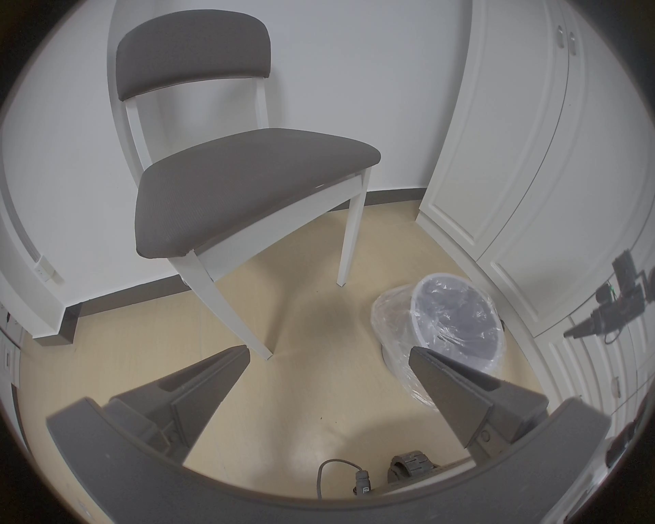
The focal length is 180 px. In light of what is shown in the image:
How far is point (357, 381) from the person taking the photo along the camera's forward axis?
16.15 inches

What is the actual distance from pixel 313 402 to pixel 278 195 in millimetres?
465

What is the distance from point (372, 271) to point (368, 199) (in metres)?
0.486

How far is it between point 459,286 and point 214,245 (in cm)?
47.3

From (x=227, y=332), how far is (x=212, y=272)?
1.295 feet

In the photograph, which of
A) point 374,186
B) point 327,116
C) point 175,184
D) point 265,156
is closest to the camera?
point 175,184

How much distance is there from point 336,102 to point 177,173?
2.099ft

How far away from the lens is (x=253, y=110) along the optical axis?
1.497 ft

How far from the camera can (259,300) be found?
55.0 centimetres

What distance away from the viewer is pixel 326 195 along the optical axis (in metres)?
0.262

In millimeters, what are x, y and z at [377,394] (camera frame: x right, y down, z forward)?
(134, 347, 388)

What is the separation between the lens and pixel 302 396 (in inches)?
14.89

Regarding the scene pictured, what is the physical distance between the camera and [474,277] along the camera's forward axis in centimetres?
64.2

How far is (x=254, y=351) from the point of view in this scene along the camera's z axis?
44.3 cm

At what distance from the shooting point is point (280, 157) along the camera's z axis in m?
0.213

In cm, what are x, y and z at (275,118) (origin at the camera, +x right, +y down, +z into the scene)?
(-18.3, -51.3, 50.5)

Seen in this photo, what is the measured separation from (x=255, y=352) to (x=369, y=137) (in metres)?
0.934

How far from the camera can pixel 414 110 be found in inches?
24.50

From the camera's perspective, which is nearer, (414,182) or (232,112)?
(232,112)

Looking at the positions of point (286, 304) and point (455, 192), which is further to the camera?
point (455, 192)

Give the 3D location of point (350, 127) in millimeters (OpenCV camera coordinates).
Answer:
(96, -562, 620)

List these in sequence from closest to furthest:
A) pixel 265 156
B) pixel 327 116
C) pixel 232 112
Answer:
pixel 265 156
pixel 232 112
pixel 327 116

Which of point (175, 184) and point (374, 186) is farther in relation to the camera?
point (374, 186)
